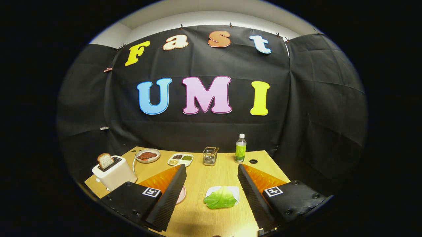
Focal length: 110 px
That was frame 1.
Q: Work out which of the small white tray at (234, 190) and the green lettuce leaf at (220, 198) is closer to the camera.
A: the green lettuce leaf
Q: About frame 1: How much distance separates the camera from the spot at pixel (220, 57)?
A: around 73.8 cm
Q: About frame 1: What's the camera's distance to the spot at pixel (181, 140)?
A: around 87.6 cm
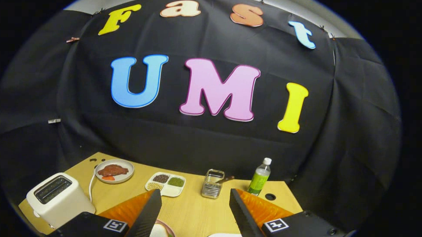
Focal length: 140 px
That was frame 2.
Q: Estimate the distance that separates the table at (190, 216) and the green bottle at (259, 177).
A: around 31.7 cm
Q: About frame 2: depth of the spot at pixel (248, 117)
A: around 71.4 cm
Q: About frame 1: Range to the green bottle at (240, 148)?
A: around 61.3 cm
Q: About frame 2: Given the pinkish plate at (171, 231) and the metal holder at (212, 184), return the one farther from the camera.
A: the metal holder
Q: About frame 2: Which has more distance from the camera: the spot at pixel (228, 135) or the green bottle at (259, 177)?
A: the spot at pixel (228, 135)
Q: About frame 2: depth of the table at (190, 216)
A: around 37.7 cm
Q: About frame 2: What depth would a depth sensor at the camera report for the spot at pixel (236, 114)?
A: around 70.8 cm
